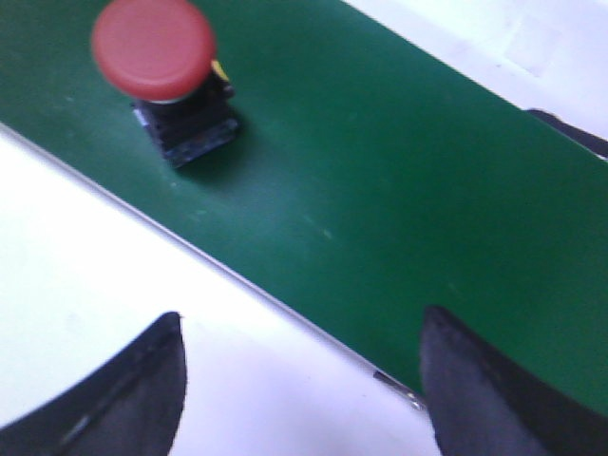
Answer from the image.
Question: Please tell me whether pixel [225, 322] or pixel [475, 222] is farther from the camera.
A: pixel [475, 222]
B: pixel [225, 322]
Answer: B

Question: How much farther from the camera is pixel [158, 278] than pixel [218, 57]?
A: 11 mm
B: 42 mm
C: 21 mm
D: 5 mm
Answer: B

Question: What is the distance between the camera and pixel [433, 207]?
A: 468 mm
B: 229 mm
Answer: B

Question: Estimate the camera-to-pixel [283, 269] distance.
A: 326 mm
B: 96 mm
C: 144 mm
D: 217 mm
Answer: D

